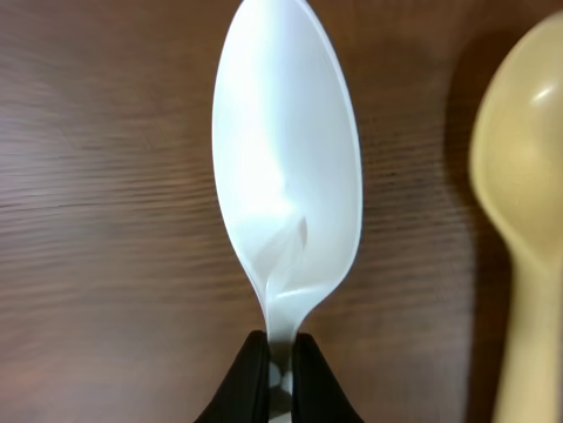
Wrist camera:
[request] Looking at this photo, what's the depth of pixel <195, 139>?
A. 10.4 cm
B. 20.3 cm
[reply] A
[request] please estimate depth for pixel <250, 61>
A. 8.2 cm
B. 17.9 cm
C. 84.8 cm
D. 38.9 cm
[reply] A
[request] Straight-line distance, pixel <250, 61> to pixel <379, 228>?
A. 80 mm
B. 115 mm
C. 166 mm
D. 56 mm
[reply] D
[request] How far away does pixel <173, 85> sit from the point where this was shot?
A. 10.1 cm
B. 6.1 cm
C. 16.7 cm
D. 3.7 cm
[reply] A
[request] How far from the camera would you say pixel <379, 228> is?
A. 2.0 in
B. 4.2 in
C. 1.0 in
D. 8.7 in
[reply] B
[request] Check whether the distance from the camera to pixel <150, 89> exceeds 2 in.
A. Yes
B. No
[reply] A
